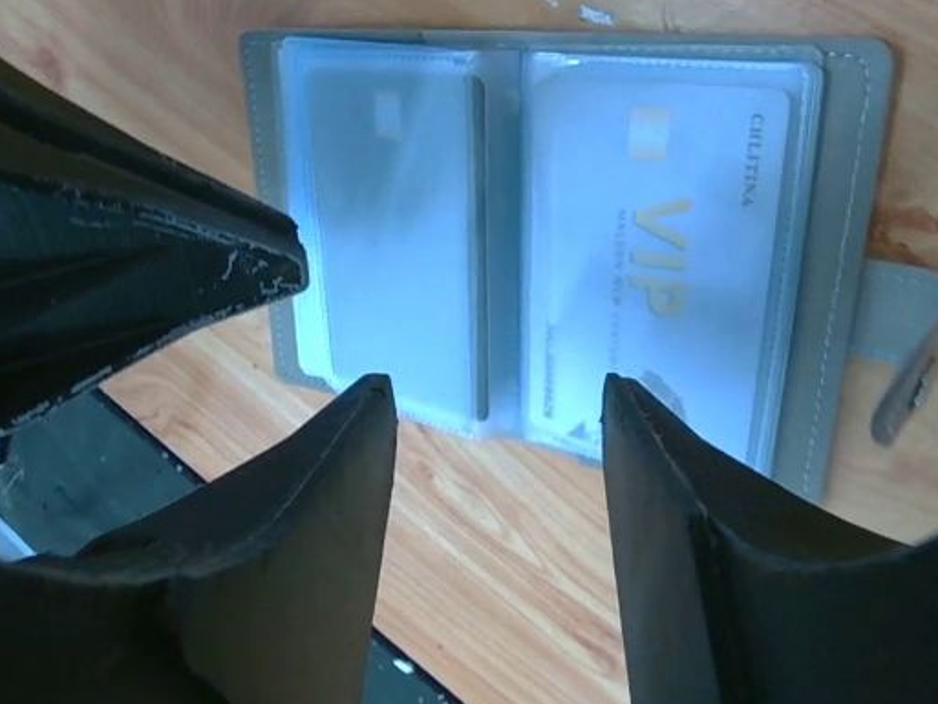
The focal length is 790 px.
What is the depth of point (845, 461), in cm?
17.1
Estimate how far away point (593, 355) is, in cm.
18.3
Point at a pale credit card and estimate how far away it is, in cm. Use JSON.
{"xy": [657, 136], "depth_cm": 16.0}
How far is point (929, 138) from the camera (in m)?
0.144
